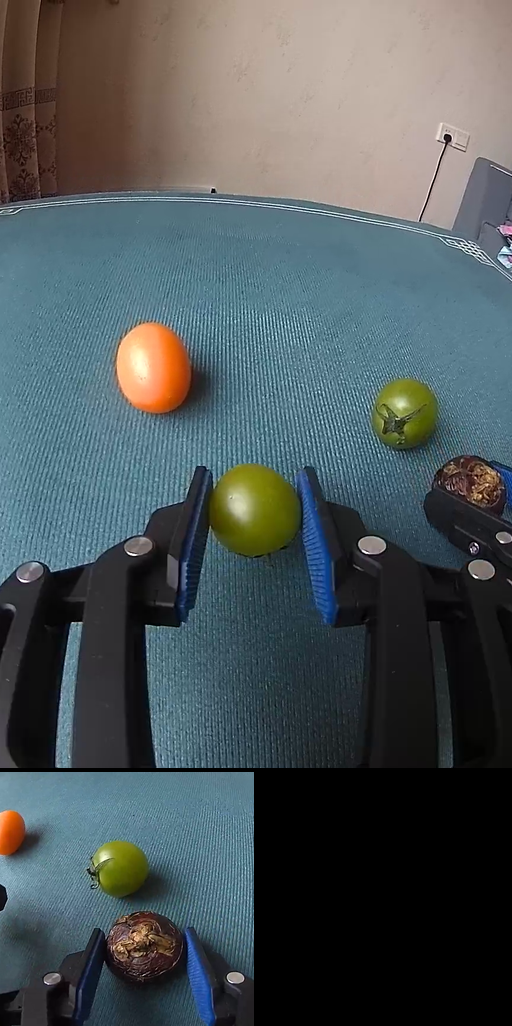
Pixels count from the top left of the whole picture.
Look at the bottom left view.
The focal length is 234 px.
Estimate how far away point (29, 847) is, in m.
0.195
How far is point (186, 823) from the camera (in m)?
0.194
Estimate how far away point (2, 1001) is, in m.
0.065
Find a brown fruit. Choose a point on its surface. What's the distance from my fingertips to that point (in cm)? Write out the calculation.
Where the fingertips would meet: at (145, 938), depth ≈ 12.9 cm
Brown fruit: at (145, 946), depth ≈ 10.0 cm
Forward = object depth − fingertip depth = 10.0 − 12.9 = -2.9 cm
Right of the fingertips ≈ 0.0 cm
Down from the fingertips ≈ -0.4 cm
Total distance = √(forward² + right² + down²) = √((-2.9)² + 0.0² + (-0.4)²) = 2.9 cm
